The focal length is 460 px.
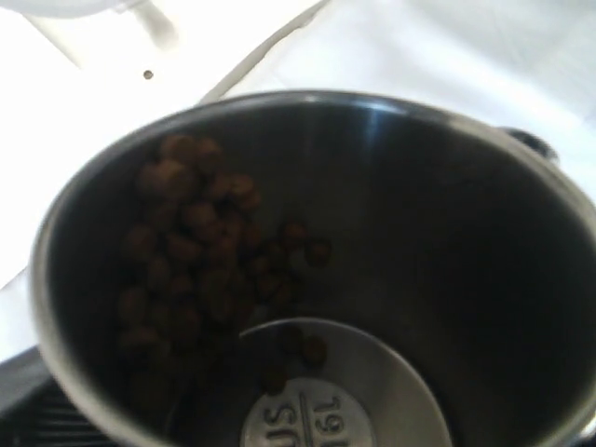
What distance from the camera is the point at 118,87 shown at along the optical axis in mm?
384

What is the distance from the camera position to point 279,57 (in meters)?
0.51

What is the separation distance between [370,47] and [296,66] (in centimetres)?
9.4

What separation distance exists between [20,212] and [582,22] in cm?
63.7

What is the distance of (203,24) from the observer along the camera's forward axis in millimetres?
407

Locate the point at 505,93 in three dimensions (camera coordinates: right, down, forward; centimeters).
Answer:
(23.1, -12.4, 51.5)

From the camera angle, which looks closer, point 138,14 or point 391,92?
point 138,14

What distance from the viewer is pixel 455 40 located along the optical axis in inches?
21.21

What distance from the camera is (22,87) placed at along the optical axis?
308mm

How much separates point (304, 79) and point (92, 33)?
23.1 centimetres

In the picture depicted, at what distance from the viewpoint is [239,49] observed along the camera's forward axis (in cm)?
48.0

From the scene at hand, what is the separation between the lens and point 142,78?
39.9 cm

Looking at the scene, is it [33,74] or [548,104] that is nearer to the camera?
[33,74]

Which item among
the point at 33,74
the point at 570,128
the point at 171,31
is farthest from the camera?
the point at 570,128

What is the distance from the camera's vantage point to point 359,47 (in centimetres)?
52.8

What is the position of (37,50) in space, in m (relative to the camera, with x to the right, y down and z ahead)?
(-0.165, -0.098, 0.294)

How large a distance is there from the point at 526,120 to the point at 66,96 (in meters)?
0.45

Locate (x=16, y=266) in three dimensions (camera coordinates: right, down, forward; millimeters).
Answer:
(-287, 63, 473)

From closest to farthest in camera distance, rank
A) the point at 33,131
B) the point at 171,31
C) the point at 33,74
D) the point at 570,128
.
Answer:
1. the point at 33,74
2. the point at 33,131
3. the point at 171,31
4. the point at 570,128

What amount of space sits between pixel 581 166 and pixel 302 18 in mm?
341

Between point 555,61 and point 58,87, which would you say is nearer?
point 58,87

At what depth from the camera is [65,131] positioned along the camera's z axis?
0.37 m

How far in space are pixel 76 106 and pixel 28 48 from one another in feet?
0.23
